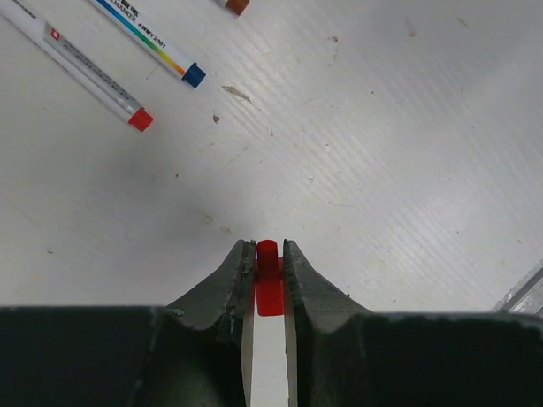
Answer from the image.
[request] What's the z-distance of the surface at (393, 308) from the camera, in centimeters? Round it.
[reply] 23 cm
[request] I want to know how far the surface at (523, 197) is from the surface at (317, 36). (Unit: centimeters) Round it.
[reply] 17 cm
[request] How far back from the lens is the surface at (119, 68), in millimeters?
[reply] 160 mm
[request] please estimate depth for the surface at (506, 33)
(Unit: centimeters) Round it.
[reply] 19 cm
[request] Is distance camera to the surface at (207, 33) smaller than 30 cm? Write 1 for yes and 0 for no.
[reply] 1
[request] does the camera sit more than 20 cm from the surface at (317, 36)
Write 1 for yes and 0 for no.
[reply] 0
